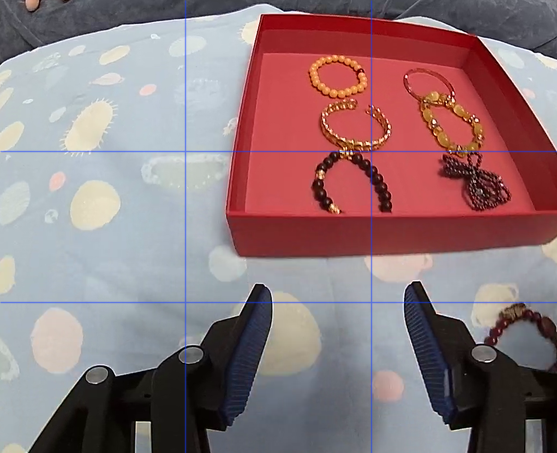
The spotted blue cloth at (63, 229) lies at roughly 222mm from the camera.
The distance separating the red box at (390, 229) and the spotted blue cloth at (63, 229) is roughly 234mm.
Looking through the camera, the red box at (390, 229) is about 176mm away.
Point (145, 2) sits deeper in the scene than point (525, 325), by 489mm.
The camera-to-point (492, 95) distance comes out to 269mm.
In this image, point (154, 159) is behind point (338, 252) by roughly 51mm.
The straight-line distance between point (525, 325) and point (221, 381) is 205mm.
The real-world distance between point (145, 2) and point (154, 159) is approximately 692mm.
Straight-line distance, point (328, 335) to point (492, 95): 281mm.
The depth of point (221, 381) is 76mm.
